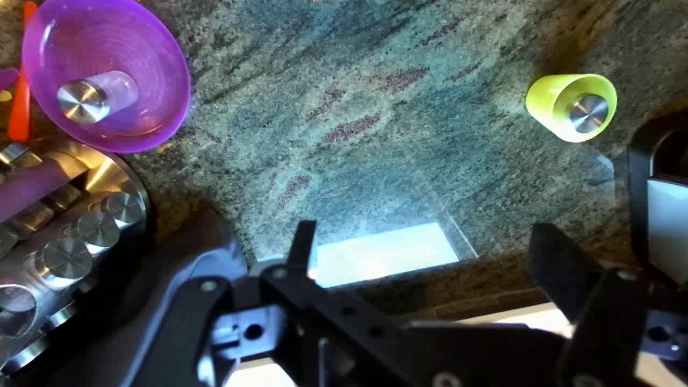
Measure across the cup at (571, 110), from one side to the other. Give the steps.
Actual size ≈ 7.7 cm
Opposite edges: (571, 74), (571, 142)
Size in the image = 142 - 74 = 68 px
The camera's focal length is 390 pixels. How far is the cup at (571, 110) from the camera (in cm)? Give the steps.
Depth = focal length * actual size / size in the image = 390 * 7.7 / 68 = 44.2 cm
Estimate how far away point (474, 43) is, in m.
0.492
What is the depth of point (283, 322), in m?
0.115
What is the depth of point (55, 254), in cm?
37.0
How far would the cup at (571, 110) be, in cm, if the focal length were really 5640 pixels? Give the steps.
Depth = focal length * actual size / size in the image = 5640 * 7.7 / 68 = 638.6 cm
